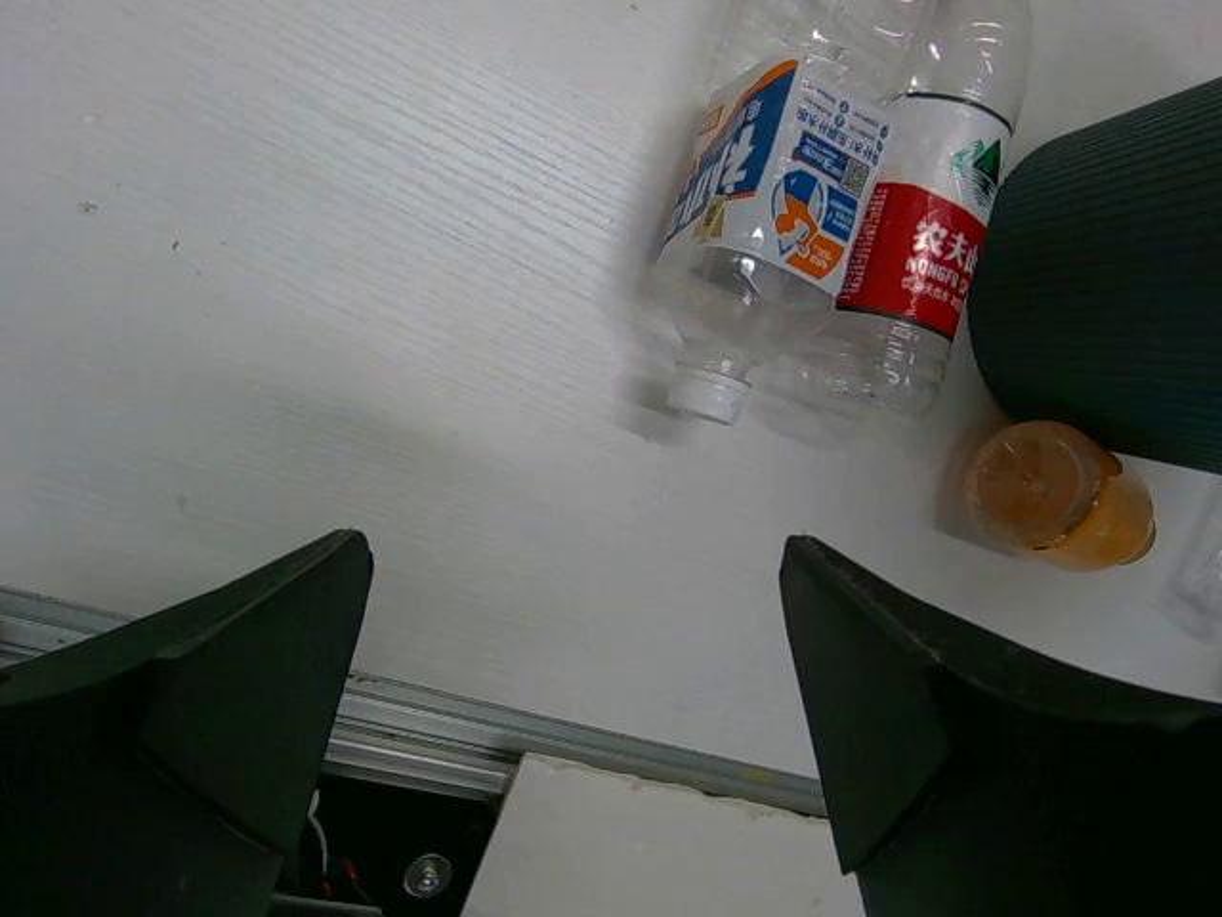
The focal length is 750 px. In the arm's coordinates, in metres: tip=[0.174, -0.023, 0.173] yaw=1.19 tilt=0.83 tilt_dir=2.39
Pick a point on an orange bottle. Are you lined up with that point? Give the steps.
Orange bottle: pixel (1051, 491)
Going straight down, the gripper lands at: (433, 458)
Gap right in the image: about 0.271 m
Gap up in the image: about -0.020 m
Image right, in the arm's axes = (cos(yaw), sin(yaw)) = (cos(1.19), sin(1.19)) = (0.372, 0.928)
Image up, in the arm's axes = (-sin(yaw), cos(yaw)) = (-0.928, 0.372)
Move = gap right * image right + gap up * image up = 0.271 * (0.372, 0.928) + (-0.020) * (-0.928, 0.372) = (0.119, 0.244) m
Goal = tip + move = (0.174, -0.023) + (0.119, 0.244) = (0.293, 0.221) m
Length of the move = sqrt(0.119^2 + 0.244^2) = 0.271 m
Lined up (within 0.02 m)? 0.271 >= 0.02, so no
